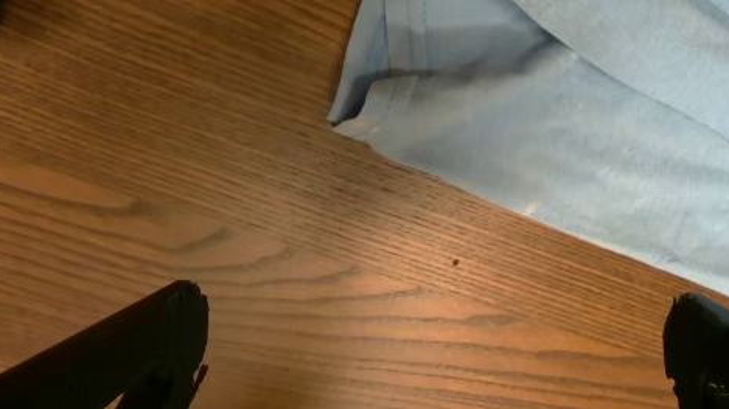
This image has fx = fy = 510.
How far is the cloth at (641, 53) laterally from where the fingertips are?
For the cloth at (641, 53): 3.1 inches right.

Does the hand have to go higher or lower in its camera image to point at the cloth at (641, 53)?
Up.

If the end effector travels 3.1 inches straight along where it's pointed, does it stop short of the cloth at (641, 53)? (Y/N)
Y

